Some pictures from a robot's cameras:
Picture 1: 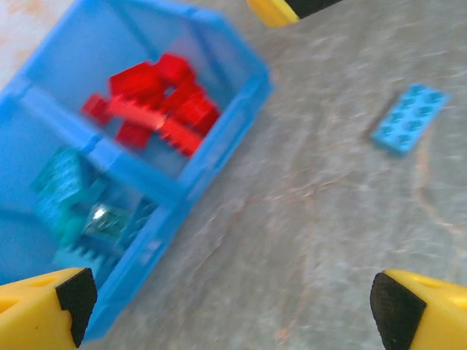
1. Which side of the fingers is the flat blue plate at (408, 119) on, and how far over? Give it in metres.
Right: 0.155 m.
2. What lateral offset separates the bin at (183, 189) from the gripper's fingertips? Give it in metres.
Left: 0.046 m.
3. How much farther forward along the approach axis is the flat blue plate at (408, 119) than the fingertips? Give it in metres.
About 0.183 m.
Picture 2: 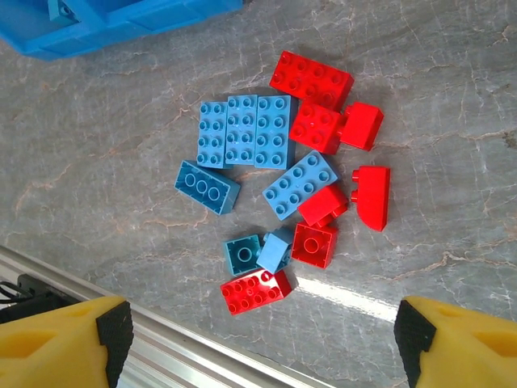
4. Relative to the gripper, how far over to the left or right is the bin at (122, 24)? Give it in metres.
Left: 0.140 m.
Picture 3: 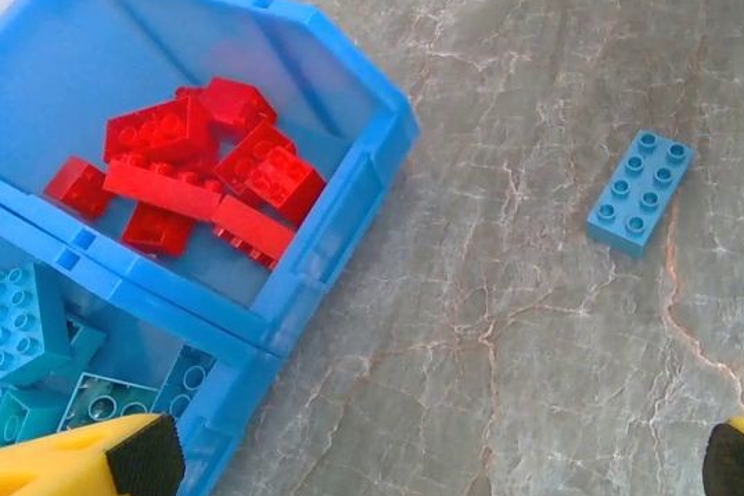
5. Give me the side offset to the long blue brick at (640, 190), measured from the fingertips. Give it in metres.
Right: 0.103 m.
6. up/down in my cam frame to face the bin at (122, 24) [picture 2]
Up.
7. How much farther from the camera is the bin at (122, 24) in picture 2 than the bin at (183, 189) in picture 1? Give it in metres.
0.054 m.
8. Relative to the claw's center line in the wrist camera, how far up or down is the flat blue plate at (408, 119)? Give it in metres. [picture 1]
Up: 0.007 m.
